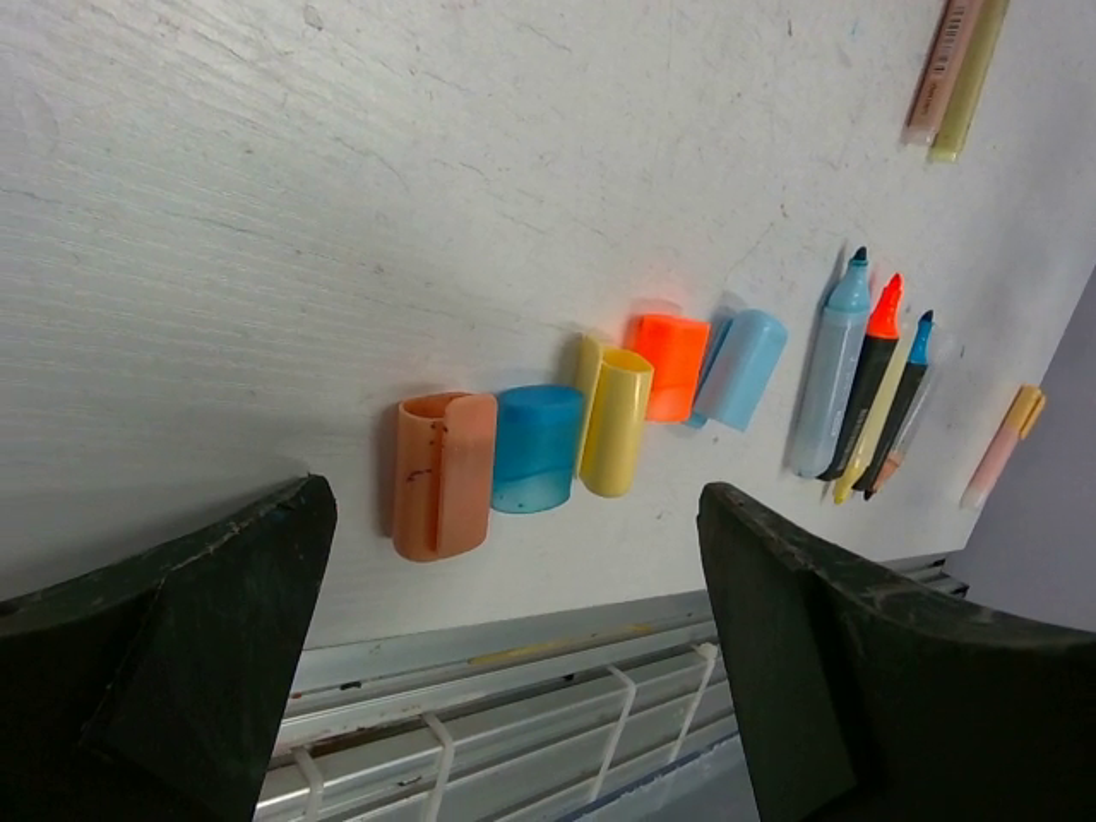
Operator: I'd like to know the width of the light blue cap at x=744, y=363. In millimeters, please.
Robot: Close to 20 mm.
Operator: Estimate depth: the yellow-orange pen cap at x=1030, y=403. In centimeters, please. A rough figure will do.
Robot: Approximately 56 cm.
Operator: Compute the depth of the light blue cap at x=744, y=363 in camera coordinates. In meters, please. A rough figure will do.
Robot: Estimated at 0.22 m.
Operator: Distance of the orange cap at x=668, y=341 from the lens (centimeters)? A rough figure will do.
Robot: The camera is 20 cm from the orange cap at x=668, y=341.
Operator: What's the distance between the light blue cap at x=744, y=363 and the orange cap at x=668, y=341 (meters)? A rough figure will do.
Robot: Around 0.04 m.
